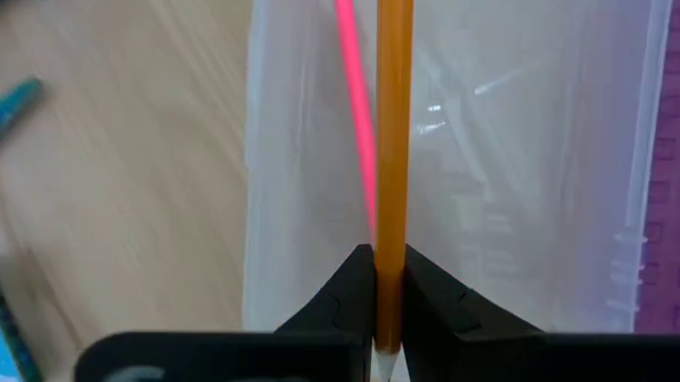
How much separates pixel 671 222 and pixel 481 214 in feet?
0.235

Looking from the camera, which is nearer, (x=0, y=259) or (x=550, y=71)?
(x=550, y=71)

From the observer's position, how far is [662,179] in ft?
0.454

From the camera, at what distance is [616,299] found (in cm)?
14.5

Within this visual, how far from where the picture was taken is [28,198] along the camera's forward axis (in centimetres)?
18.3

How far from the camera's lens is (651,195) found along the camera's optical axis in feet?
0.458

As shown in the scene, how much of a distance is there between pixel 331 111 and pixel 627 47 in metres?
0.121

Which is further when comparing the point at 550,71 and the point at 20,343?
the point at 20,343

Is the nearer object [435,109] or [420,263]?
[420,263]

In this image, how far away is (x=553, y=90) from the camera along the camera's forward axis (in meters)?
0.146

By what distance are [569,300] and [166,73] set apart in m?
0.207

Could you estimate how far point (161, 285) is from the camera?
175mm

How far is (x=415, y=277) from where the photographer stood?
81 mm

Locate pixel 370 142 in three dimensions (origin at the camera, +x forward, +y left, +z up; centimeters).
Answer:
(15.9, -1.3, 2.1)

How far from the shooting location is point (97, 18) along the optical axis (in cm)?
17.5

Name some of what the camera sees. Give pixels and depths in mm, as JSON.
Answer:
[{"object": "pink pencil", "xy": [356, 117], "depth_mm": 159}, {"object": "orange pencil", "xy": [393, 127], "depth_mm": 77}]

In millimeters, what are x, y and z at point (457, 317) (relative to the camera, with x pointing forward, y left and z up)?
(63, -21, -22)

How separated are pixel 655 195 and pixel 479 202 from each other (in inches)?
2.62
